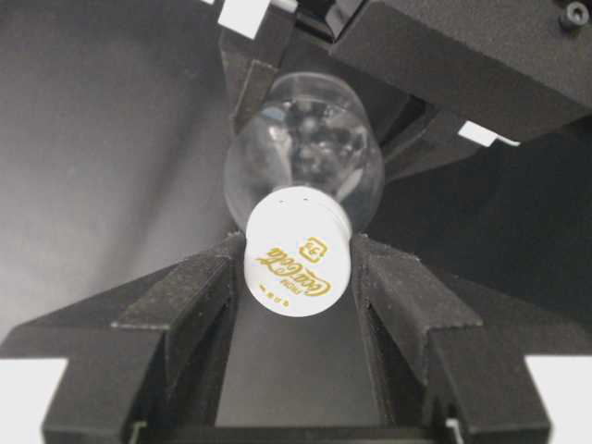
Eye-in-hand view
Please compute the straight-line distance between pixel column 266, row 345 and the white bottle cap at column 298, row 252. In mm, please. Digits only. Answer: 219
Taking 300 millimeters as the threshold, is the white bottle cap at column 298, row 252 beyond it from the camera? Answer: no
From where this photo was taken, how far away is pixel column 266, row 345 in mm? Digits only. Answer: 360
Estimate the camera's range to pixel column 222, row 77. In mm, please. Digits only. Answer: 298
